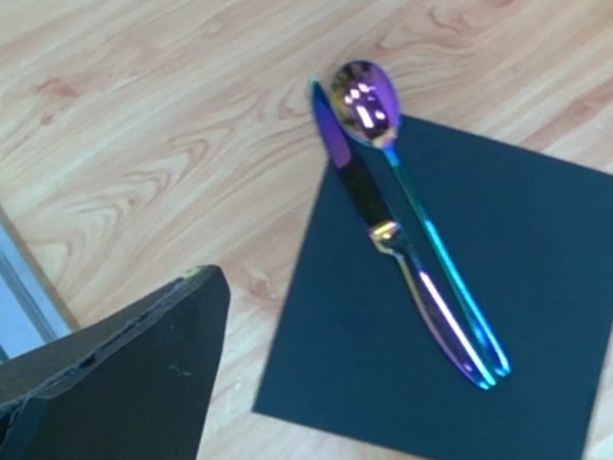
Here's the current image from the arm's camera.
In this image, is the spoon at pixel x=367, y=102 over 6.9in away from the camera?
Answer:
Yes.
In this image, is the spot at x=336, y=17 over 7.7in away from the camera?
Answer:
Yes.
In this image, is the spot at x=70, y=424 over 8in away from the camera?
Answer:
No.
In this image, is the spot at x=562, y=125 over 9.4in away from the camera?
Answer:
Yes.
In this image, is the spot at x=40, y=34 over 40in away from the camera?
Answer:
No.
